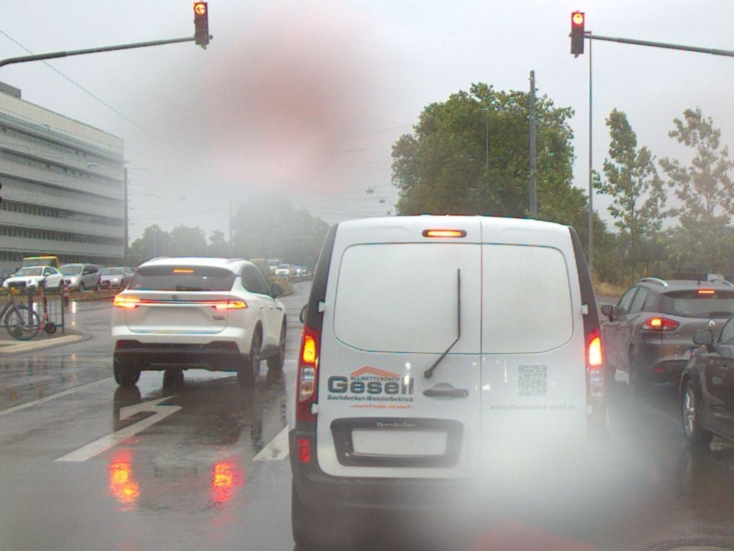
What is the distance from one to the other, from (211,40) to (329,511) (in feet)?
61.4

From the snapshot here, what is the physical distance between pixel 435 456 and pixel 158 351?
9165mm

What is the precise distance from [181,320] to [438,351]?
29.8 ft

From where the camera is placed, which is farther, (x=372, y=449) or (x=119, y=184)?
(x=119, y=184)

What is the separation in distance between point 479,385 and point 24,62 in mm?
19967

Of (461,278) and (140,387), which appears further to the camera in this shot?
(140,387)

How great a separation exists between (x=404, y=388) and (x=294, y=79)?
1.62 meters

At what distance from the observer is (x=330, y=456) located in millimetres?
5782

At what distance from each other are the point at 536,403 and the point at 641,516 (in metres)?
0.78

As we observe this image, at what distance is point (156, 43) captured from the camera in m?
23.3

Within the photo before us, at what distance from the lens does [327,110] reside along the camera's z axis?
232 inches

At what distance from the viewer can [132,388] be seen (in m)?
14.7

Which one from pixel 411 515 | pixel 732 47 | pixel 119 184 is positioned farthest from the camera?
pixel 732 47

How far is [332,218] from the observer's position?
5.75 metres

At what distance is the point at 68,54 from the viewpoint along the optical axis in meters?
23.5

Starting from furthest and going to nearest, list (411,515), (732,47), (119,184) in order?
1. (732,47)
2. (119,184)
3. (411,515)

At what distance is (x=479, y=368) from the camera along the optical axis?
5.72m

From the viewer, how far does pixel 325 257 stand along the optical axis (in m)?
5.87

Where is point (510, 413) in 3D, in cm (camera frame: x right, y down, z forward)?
(74, 68, 574)

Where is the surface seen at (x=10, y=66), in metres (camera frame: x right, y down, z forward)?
(-7.24, -4.07, 23.62)

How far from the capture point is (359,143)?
5.80 m

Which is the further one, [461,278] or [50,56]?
[50,56]

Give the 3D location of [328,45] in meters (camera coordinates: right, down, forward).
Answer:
(-0.20, -1.12, 5.78)
